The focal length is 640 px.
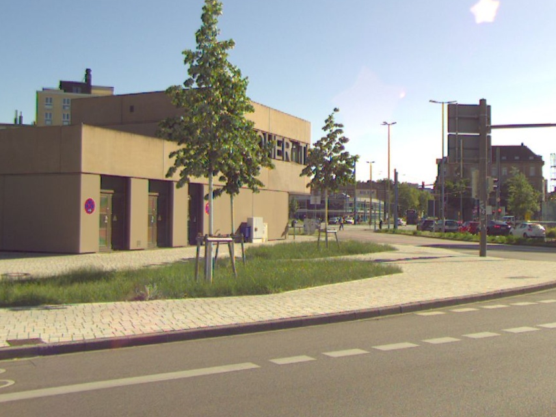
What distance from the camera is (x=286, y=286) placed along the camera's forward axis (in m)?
12.6

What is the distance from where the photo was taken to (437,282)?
12.9 meters

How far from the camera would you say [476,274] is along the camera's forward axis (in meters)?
14.9

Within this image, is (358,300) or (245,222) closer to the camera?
(358,300)

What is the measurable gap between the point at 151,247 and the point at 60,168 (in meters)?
4.42

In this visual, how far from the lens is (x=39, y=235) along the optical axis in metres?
24.0

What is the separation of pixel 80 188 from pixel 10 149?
3616 millimetres

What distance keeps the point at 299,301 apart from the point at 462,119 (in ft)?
60.9

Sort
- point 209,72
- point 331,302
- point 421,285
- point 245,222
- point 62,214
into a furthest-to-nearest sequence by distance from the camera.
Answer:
point 245,222 → point 62,214 → point 209,72 → point 421,285 → point 331,302

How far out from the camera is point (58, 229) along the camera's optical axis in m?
23.5

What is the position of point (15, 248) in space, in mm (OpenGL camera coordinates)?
(-9664, -1424, -23755)

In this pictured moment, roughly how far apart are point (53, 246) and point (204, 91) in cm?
1278

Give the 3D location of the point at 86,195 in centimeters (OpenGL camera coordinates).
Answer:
(-707, 46, -2363)

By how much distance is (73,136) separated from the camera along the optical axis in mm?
23241

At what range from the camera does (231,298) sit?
419 inches

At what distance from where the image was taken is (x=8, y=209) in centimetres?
2463

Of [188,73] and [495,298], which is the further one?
[188,73]

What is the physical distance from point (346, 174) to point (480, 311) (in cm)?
1712

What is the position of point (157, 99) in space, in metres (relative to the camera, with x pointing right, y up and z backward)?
(-6.17, 5.34, -32.74)

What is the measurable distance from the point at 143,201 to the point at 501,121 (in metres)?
15.2

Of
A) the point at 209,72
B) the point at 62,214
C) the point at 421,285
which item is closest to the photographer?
the point at 421,285

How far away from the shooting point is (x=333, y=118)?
26736 millimetres

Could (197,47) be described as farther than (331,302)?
Yes
